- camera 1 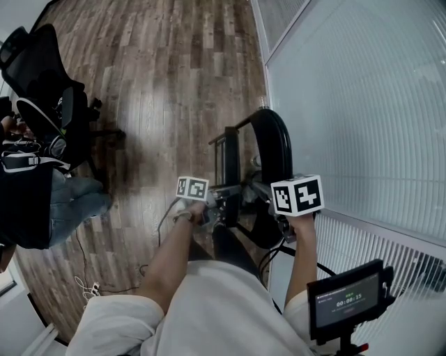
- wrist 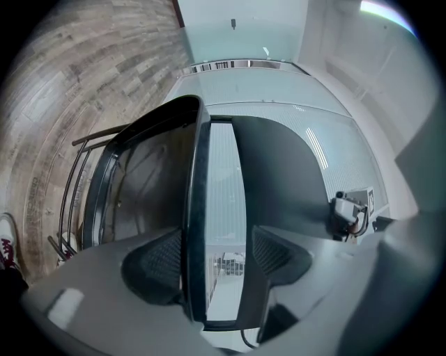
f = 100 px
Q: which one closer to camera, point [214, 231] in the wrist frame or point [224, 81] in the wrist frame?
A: point [214, 231] in the wrist frame
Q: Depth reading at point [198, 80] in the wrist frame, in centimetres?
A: 107.5 cm
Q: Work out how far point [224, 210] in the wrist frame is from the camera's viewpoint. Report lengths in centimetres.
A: 47.6 cm
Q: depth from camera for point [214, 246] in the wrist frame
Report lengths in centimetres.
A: 42.9 cm
